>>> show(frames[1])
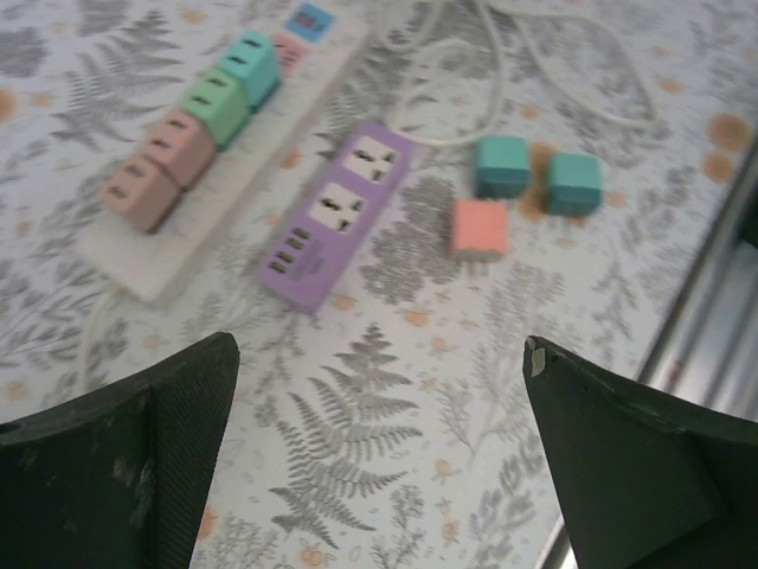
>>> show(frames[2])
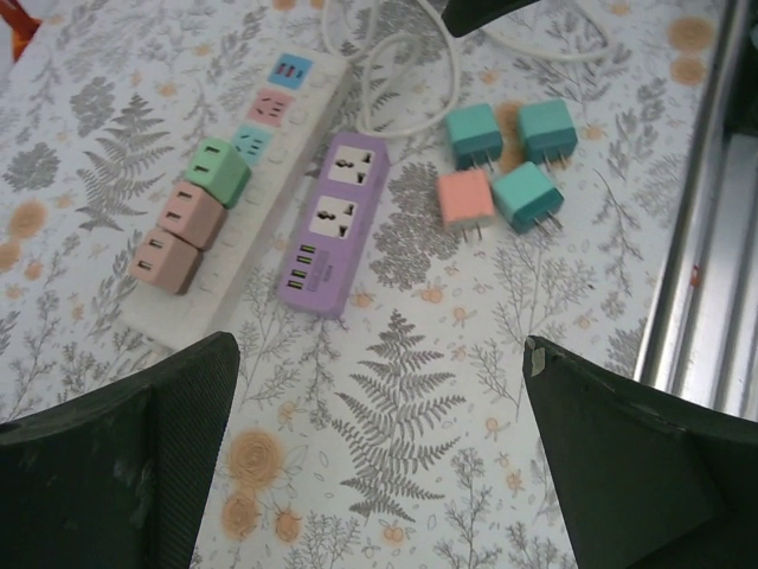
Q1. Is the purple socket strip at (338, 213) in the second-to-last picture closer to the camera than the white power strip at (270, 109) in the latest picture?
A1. yes

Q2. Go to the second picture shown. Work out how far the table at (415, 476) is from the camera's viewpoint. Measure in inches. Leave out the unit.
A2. 13.7

